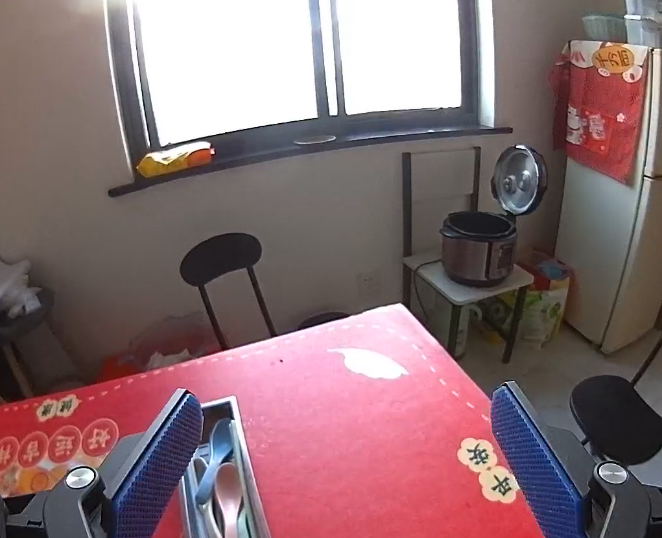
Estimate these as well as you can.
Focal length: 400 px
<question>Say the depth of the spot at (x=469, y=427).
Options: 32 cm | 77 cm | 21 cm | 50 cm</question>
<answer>50 cm</answer>
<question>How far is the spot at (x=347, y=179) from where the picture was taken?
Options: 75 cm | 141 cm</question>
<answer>141 cm</answer>
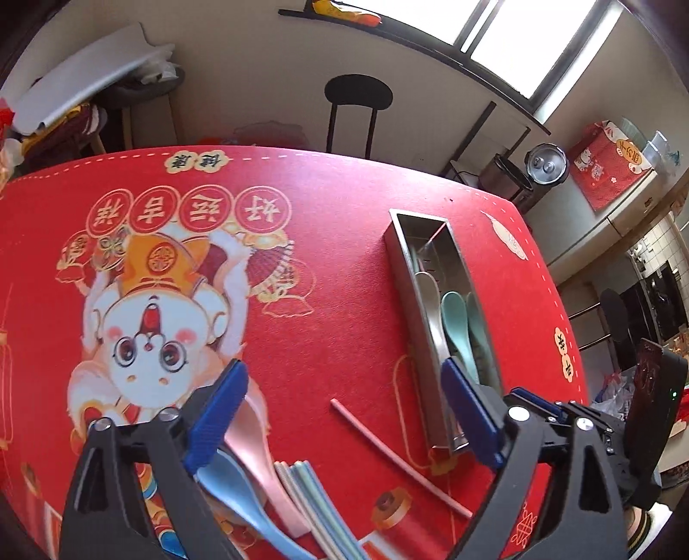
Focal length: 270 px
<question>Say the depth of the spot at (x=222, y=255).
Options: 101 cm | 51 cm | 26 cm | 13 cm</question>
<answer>26 cm</answer>
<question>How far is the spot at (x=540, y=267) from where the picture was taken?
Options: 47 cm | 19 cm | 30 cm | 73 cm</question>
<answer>47 cm</answer>
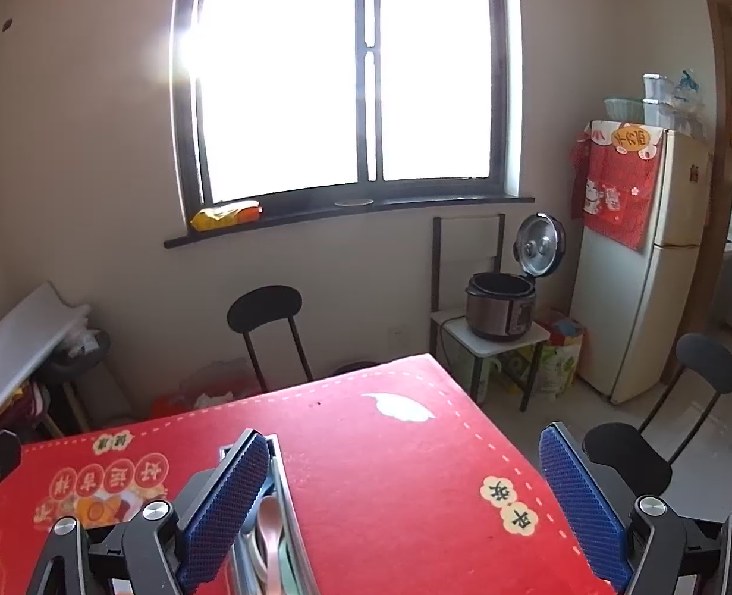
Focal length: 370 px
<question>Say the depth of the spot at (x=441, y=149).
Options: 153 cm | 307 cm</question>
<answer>153 cm</answer>
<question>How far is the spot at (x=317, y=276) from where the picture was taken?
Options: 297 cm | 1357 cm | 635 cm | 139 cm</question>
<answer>139 cm</answer>
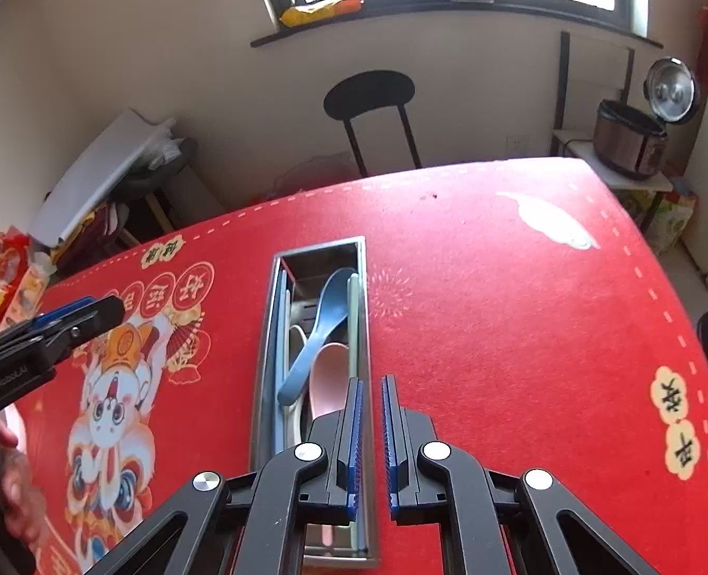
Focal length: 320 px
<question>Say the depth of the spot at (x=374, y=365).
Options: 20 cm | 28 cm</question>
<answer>28 cm</answer>
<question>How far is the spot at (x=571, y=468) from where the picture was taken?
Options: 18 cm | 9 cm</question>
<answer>18 cm</answer>
